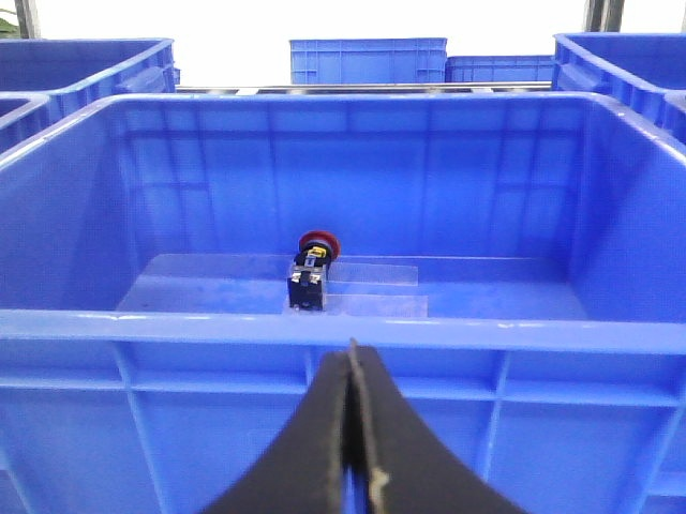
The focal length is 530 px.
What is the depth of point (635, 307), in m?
0.365
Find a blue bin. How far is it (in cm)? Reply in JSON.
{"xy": [158, 359], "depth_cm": 19.5}
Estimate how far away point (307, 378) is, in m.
0.192
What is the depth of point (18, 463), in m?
0.229
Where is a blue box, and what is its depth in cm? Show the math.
Pixel: (319, 61)
Opposite edges: (292, 61), (445, 60)
Apparent span = √((445 - 292)² + (61 - 60)²) = 153 px
Actual span ≈ 41.7 cm
Distance = focal length · actual span / apparent span = 530 · 41.7 / 153 = 144.5 cm
